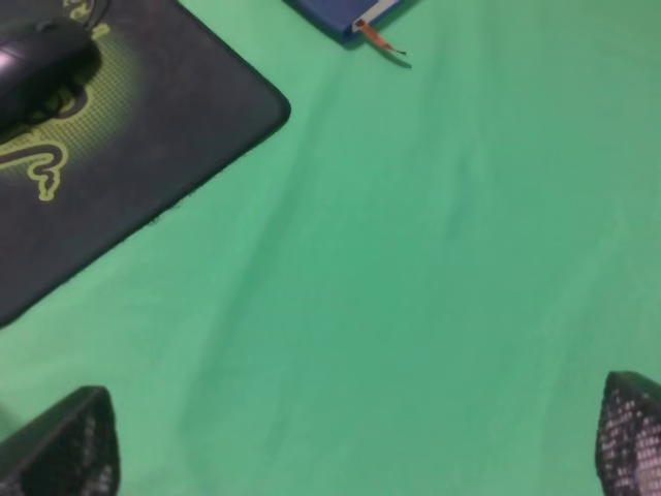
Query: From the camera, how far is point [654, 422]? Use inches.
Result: around 3.9 inches
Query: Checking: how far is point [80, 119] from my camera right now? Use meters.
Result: around 0.438 meters
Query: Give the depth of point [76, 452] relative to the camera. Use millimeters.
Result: around 102 millimeters
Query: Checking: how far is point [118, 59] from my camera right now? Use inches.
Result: around 18.2 inches
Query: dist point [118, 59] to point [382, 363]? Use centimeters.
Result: around 29.6 centimeters
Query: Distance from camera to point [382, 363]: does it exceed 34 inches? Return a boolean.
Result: false
